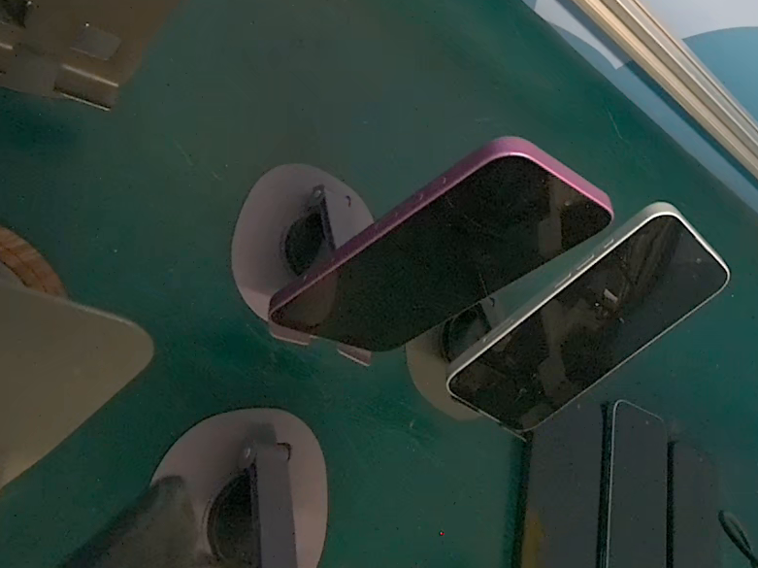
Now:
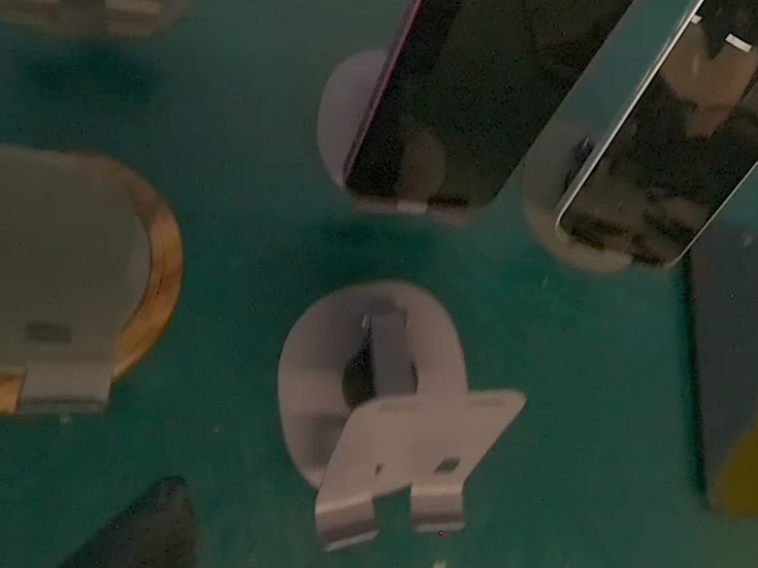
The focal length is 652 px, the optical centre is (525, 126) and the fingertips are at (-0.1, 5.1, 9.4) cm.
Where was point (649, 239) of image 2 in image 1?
[520, 409]
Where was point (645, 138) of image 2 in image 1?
[550, 329]
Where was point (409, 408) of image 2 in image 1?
out of view
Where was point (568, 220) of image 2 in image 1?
[457, 382]
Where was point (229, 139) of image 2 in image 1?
[144, 230]
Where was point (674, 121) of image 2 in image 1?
[577, 321]
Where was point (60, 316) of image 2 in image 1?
out of view
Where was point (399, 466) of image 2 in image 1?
out of view
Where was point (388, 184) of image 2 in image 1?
[312, 321]
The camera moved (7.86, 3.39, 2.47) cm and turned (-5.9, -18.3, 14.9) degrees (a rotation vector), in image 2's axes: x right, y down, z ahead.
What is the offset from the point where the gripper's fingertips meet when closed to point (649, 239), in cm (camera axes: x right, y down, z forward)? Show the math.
In image 1: (520, 409)
Lens distortion: small
Corrected for the turn = (520, 409) rotated by (5.9, 18.3, -14.9) degrees = (797, 313)
Parallax in x = 797 - 649 = 148 px
Pixels from centre = 797 - 525 = 272 px
Depth = (focal length · move right - pixels from centre · move ahead) / parallax = (652 · 7.86 - 272 · 2.47) / 148 = (5124.72 - 671.84) / 148 = 4452.88 / 148 = 30.1 cm
Right of the camera ≈ 5.7 cm
Down from the camera ≈ 4.8 cm
Offset = (right, down, depth) - fingertips = (5.7, 4.8, 30.1) - (-0.1, 5.1, 9.4) = (5.8, -0.3, 20.7) cm
If I closed now, would that point be between the fingertips? no
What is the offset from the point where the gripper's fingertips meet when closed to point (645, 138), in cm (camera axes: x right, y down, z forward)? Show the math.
In image 1: (550, 329)
Lens distortion: small
Corrected for the turn = (550, 329) rotated by (5.9, 18.3, -14.9) degrees = (810, 229)
Parallax in x = 810 - 645 = 165 px
Pixels from centre = 810 - 525 = 285 px
Depth = (focal length · move right - pixels from centre · move ahead) / parallax = (652 · 7.86 - 285 · 2.47) / 165 = (5124.72 - 703.95) / 165 = 4420.77 / 165 = 26.8 cm
Right of the camera = (x - centre x) · depth / focal length = (645 - 525) · 26.8 / 652 = 4.9 cm
Down from the camera = (y - centre y) · depth / focal length = (138 - 126) · 26.8 / 652 = 0.5 cm
Offset = (right, down, depth) - fingertips = (4.9, 0.5, 26.8) - (-0.1, 5.1, 9.4) = (5.0, -4.6, 17.4) cm
If I closed now, would that point be between the fingertips? no
